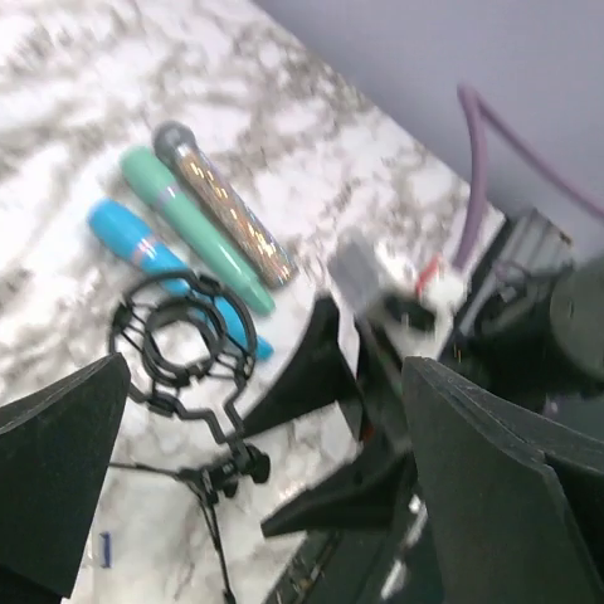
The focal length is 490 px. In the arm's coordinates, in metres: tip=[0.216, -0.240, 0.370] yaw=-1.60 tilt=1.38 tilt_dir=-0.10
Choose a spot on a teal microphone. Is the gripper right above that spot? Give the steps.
Teal microphone: at (147, 175)
Spot straight below the gripper: (155, 502)
Error right in the image ≈ -0.053 m
Error up in the image ≈ 0.325 m
Image right, in the arm's axes = (cos(yaw), sin(yaw)) = (cos(-1.60), sin(-1.60)) = (-0.029, -1.000)
Image up, in the arm's axes = (-sin(yaw), cos(yaw)) = (1.000, -0.029)
Move = error right × image right + error up × image up = -0.053 × (-0.029, -1.000) + 0.325 × (1.000, -0.029) = (0.327, 0.044) m
New position = tip + move = (0.216, -0.240) + (0.327, 0.044) = (0.543, -0.196) m
Length of the move = √(0.327² + 0.044²) = 0.330 m
Lined up (within 0.02 m)? 0.330 ≥ 0.02, so no
